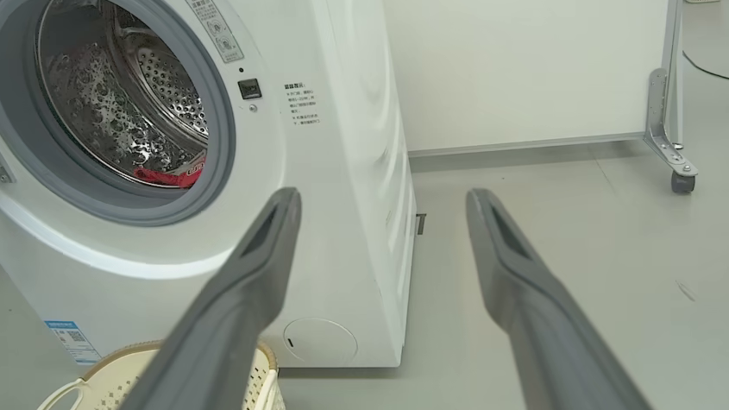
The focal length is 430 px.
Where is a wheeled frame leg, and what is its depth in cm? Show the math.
Position in the image: (682, 180)
Edge pixels: (648, 81), (682, 193)
Apparent size = sqrt((682 - 648)^2 + (193 - 81)^2) = 117 px
Actual size: about 26.0 cm
Depth = focal length * actual size / apparent size = 430 * 26.0 / 117 = 95.6 cm
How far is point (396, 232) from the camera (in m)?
0.675
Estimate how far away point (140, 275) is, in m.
0.595
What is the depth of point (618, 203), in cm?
91.6
